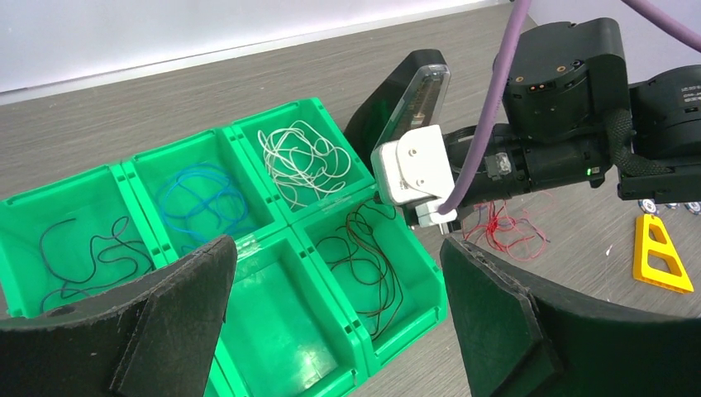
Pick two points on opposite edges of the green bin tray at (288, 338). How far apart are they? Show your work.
Real span ≈ 11.8 cm
Edges: (221, 368), (333, 299)
Apparent span = √((333 - 221)² + (368 - 299)²) = 132 px
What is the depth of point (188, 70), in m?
0.538
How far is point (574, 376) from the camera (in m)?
0.067
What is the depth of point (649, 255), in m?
0.592
